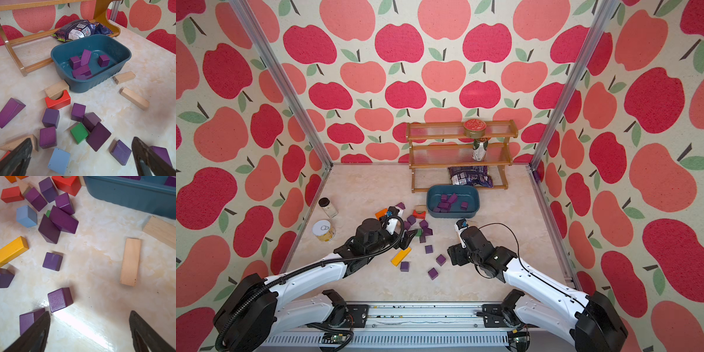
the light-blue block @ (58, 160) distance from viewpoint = 17 cm
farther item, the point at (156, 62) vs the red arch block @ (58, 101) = the point at (156, 62)
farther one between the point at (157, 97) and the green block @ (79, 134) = the point at (157, 97)
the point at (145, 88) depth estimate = 34 cm
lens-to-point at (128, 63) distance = 41 cm
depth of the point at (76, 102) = 27 cm
